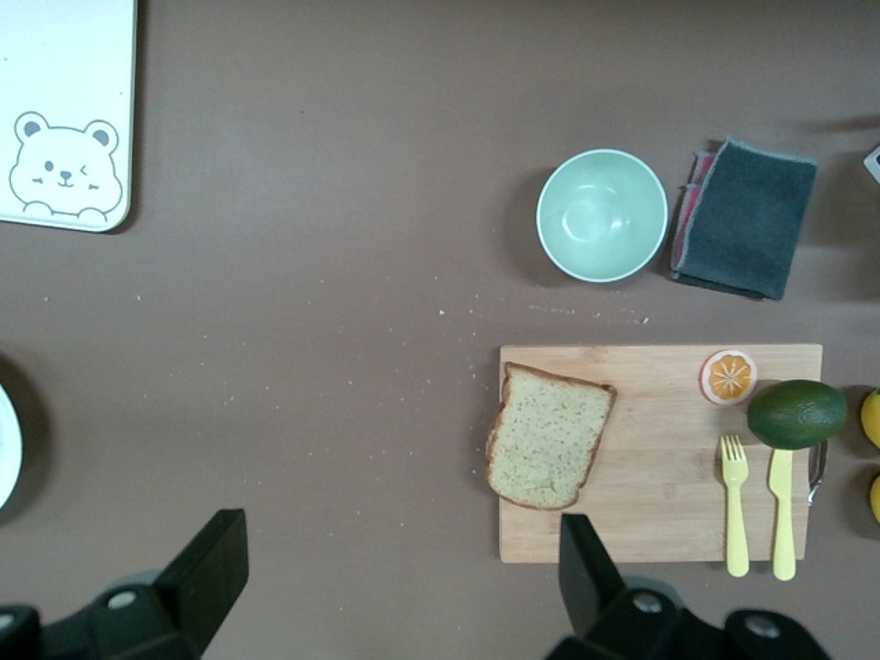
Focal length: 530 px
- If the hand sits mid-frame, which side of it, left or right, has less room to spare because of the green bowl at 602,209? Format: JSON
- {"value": "right"}
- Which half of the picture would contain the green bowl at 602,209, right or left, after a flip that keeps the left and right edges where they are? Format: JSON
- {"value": "right"}
